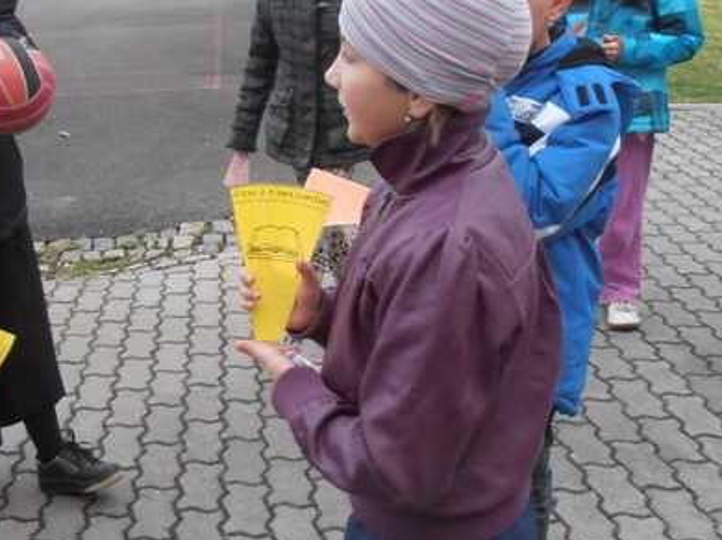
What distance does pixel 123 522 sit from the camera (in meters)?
3.18

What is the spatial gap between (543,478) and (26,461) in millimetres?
1894

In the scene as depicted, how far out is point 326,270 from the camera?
13.6ft

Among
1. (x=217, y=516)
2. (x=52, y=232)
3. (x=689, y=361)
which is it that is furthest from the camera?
(x=52, y=232)

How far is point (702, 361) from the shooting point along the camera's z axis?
430 cm

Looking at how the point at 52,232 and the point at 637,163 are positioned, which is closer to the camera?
the point at 637,163

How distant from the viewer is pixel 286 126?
148 inches

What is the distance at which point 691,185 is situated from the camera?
658 centimetres

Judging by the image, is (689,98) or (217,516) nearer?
(217,516)

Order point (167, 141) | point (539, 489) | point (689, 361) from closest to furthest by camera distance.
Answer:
point (539, 489) → point (689, 361) → point (167, 141)

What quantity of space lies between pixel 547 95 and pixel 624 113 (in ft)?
0.71

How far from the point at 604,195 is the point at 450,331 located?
41.2 inches

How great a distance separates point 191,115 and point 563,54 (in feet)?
21.4

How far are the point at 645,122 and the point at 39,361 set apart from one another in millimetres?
2656

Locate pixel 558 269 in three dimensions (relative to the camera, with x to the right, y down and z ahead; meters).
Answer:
(0.46, -0.01, 2.45)

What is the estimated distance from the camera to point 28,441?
359 centimetres

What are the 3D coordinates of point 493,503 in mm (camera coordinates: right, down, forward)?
(205, 371, 1654)

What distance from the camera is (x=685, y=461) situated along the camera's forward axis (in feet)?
11.8

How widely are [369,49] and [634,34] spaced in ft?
9.24

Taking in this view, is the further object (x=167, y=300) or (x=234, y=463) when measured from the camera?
(x=167, y=300)

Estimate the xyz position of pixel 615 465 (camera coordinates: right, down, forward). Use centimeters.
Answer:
(85, 66, 358)

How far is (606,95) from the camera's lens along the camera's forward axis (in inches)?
89.6

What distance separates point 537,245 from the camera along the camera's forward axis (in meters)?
1.62
